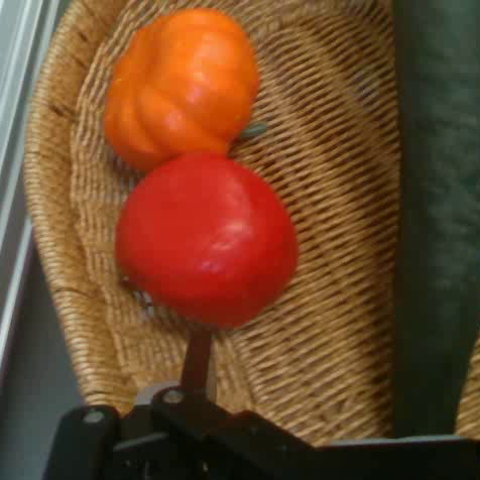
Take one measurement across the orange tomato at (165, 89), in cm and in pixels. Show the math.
Actual size ≈ 7.4 cm
Edges: (104, 103), (257, 69)
Apparent size = √((257 - 104)² + (103 - 69)²) = 157 px
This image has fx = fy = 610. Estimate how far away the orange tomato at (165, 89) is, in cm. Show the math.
Distance = focal length × actual size / apparent size = 610 × 7.4 / 157 = 28.8 cm
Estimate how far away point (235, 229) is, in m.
0.246
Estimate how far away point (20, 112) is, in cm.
36.4
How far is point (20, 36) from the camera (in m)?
0.373
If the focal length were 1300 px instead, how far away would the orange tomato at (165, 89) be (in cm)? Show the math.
Distance = focal length × actual size / apparent size = 1300 × 7.4 / 157 = 61.3 cm
